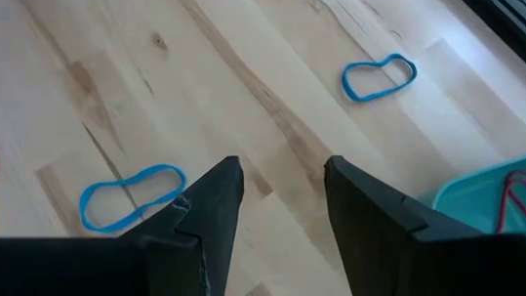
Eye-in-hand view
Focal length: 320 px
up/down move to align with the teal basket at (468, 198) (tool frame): 91 millimeters down
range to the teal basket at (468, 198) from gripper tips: 214 millimeters
